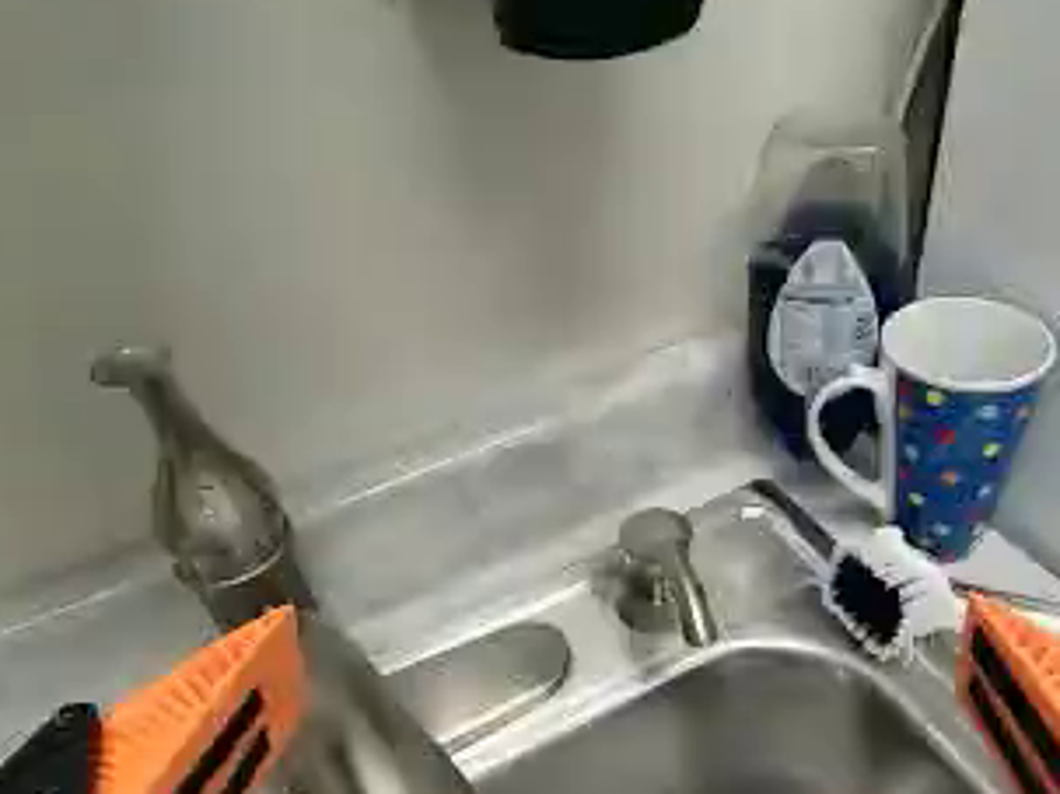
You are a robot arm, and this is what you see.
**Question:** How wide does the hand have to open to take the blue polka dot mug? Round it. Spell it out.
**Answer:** nine centimetres

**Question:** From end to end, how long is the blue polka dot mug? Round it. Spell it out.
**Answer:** fourteen centimetres

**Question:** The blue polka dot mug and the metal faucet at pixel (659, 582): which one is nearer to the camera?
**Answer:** the blue polka dot mug

